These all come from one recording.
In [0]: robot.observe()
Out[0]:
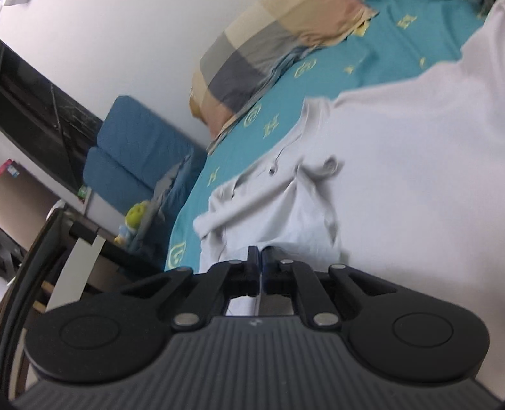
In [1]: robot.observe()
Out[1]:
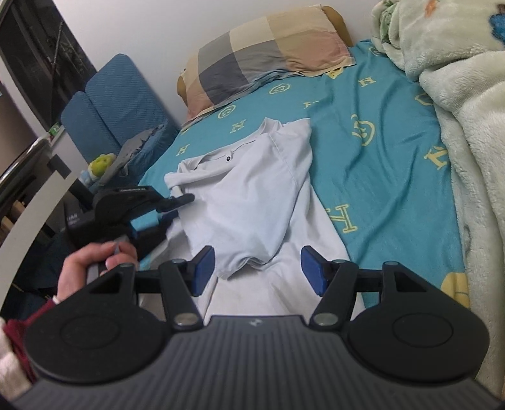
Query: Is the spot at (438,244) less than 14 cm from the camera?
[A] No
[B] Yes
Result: A
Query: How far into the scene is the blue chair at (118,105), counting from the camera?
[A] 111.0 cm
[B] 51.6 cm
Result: A
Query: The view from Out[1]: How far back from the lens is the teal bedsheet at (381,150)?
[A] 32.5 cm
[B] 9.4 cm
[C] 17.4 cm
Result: A
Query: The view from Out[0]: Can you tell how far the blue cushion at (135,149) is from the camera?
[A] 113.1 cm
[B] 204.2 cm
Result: A
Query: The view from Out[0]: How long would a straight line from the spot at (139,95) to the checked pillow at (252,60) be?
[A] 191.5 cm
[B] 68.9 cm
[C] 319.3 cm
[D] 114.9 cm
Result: B
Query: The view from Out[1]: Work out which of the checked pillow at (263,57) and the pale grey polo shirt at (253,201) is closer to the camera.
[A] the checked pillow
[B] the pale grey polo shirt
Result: B
